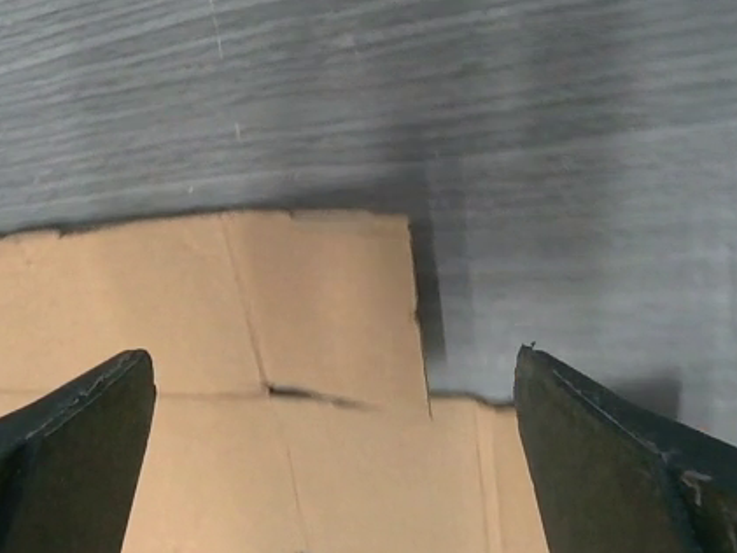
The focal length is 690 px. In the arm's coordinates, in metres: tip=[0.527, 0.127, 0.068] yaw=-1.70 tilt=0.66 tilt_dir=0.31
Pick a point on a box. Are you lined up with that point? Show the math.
Box: at (301, 443)
Going straight down, the gripper lands at: (381, 296)
Error right in the picture ≈ -0.026 m
Error up in the picture ≈ -0.053 m
Picture right, in the arm's axes = (cos(yaw), sin(yaw)) = (cos(-1.70), sin(-1.70)) = (-0.129, -0.992)
Picture up, in the arm's axes = (-sin(yaw), cos(yaw)) = (0.992, -0.129)
Move = error right × picture right + error up × picture up = -0.026 × (-0.129, -0.992) + (-0.053) × (0.992, -0.129) = (-0.049, 0.033) m
New position = tip + move = (0.527, 0.127) + (-0.049, 0.033) = (0.478, 0.160) m
Distance to move = √((-0.049)² + 0.033²) = 0.059 m
Lined up (within 0.02 m)? 0.059 ≥ 0.02, so no
